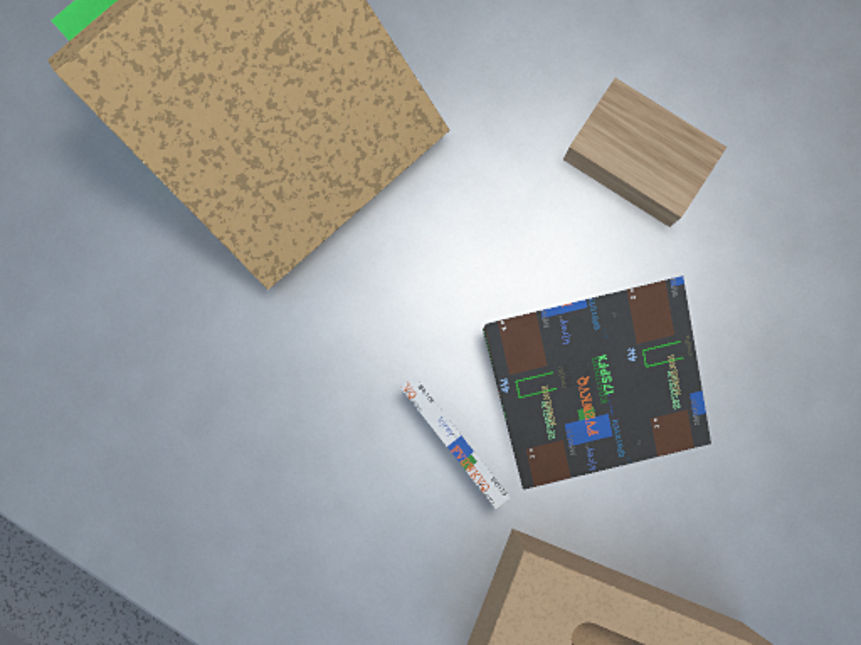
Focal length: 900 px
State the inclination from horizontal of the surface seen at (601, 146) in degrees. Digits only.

0

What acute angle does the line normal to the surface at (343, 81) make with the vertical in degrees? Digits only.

45

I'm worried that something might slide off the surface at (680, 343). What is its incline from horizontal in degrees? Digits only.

19

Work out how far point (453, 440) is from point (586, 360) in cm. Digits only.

8

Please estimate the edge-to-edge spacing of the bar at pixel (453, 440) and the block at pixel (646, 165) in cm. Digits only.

14

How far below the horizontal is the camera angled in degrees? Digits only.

84

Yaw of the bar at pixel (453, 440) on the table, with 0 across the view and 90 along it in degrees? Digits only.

52

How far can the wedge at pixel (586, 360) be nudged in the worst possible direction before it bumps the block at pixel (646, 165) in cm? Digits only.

3

